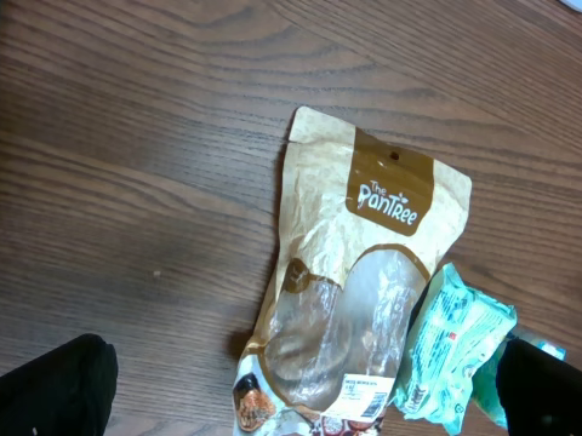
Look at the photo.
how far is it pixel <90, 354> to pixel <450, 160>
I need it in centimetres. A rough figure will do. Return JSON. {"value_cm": 29}
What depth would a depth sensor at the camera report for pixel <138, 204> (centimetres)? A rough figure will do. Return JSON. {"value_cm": 25}
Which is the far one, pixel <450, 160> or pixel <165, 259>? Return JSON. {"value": "pixel <450, 160>"}
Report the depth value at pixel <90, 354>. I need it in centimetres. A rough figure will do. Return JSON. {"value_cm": 9}
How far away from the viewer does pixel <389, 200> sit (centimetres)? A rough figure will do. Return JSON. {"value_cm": 27}
